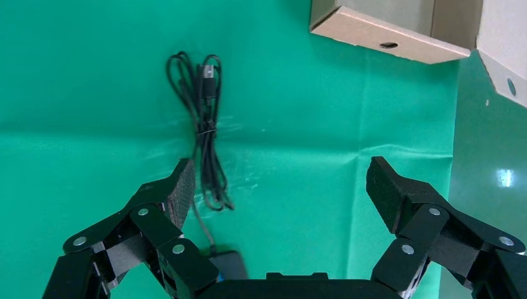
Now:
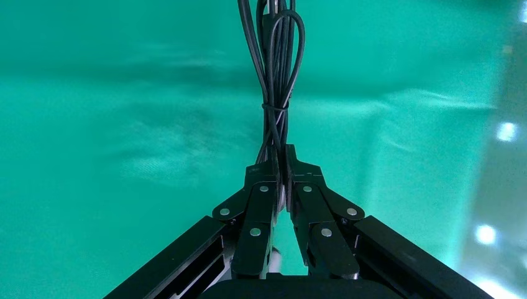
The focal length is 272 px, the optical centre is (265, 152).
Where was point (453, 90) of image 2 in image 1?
[416, 143]
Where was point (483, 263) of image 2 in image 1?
out of view
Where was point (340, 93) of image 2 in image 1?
[323, 147]
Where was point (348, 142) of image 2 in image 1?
[331, 186]
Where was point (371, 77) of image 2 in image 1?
[347, 134]
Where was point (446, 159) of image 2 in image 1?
hidden
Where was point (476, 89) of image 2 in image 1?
[435, 141]
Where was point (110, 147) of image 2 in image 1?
hidden
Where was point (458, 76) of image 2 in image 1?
[418, 132]
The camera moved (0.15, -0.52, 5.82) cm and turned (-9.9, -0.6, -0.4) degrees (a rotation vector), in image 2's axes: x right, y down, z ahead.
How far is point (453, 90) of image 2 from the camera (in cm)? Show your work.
Same point in image 1: (416, 143)
Lens distortion: small
Without the rotation = (416, 143) rotated by (9.9, 0.6, 0.4) degrees = (423, 96)
Disparity in x = 423 − 453 = -30 px
Pixels from centre = 423 − 265 = 158 px
Depth = (focal length × move right − pixels from centre × move ahead) ÷ disparity = (272 × 0.15 − 158 × 5.82) ÷ (-30) = (40.8 − 919.56) ÷ (-30) = -878.76 ÷ (-30) = 29.3 cm
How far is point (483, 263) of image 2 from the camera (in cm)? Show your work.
Same point in image 1: out of view, so can't triangulate
Depth ≈ 37.8 cm
